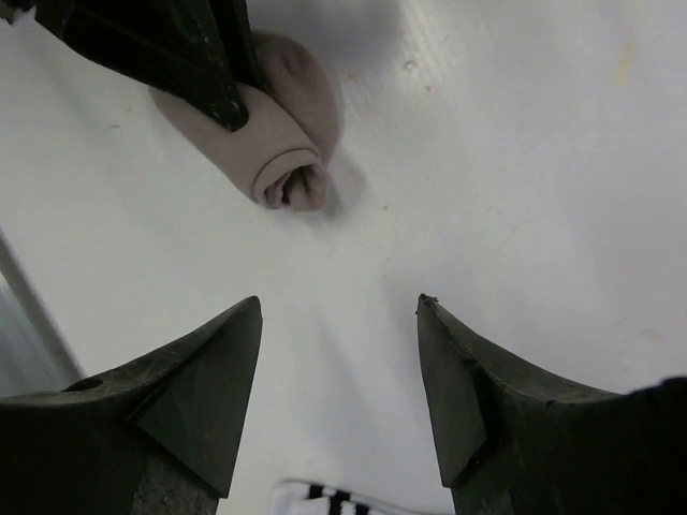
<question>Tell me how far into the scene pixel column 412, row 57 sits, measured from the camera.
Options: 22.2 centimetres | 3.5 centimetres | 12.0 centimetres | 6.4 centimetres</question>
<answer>22.2 centimetres</answer>
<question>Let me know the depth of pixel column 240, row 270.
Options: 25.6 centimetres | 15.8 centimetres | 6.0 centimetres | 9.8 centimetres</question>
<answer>25.6 centimetres</answer>
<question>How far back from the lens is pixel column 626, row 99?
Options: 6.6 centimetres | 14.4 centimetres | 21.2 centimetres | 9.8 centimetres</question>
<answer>21.2 centimetres</answer>
